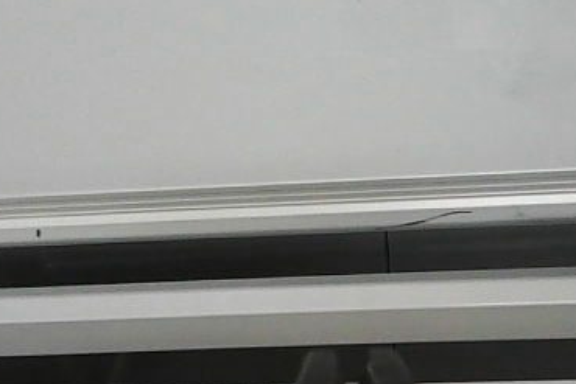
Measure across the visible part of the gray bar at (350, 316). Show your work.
Actual size ≈ 2.6 cm
Opposite edges: (349, 276), (351, 343)
Size in the image = √((351 − 349)² + (343 − 276)²) = 67 px
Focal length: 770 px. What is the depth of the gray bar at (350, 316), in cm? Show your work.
Distance = focal length × actual size / size in the image = 770 × 2.6 / 67 = 29.9 cm
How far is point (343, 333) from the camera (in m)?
0.292
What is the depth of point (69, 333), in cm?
29.5
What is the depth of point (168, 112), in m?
0.241
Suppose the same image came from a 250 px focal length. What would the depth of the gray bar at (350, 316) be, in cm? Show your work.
Distance = focal length × actual size / size in the image = 250 × 2.6 / 67 = 9.7 cm
